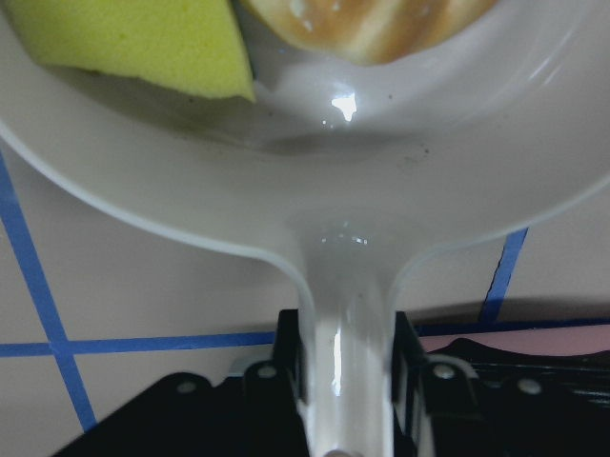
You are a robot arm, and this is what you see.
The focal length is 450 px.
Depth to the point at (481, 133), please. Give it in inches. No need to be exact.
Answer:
7 in.
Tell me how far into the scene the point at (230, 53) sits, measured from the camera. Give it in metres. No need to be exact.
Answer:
Around 0.15 m.
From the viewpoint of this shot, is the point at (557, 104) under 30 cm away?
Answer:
Yes.
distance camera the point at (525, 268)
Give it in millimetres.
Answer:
244 mm.
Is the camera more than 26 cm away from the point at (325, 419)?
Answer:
No.
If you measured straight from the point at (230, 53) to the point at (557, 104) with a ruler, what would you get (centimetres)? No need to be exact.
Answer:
Estimated: 12 cm.
